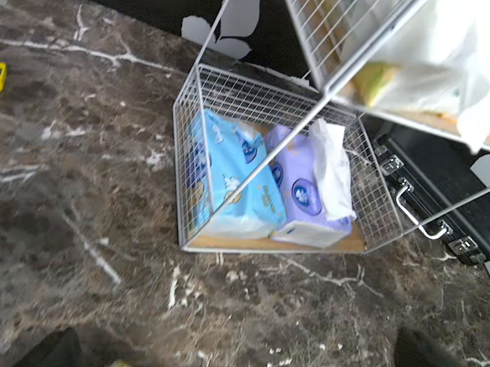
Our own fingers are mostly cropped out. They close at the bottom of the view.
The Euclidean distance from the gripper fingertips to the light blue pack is 23.6 cm.
